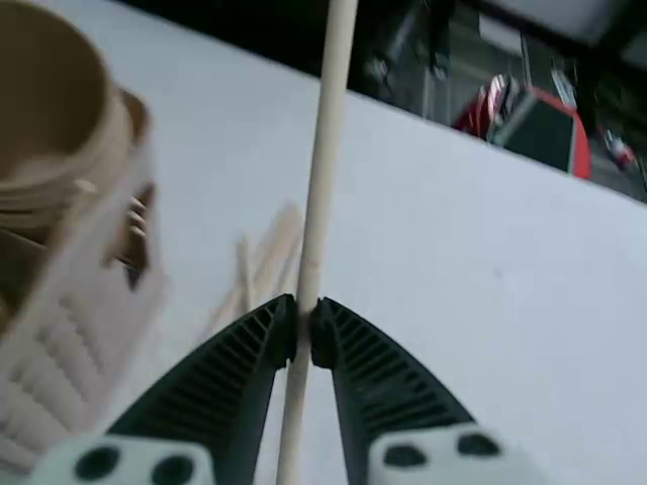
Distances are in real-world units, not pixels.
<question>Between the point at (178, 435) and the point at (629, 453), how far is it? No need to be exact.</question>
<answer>397 millimetres.</answer>
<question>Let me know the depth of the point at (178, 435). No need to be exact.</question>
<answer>83 millimetres.</answer>
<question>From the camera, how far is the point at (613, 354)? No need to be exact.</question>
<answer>391 millimetres.</answer>
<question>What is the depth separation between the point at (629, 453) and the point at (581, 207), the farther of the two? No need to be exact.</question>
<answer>124 millimetres.</answer>
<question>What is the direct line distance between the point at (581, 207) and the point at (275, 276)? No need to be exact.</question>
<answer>330 millimetres.</answer>
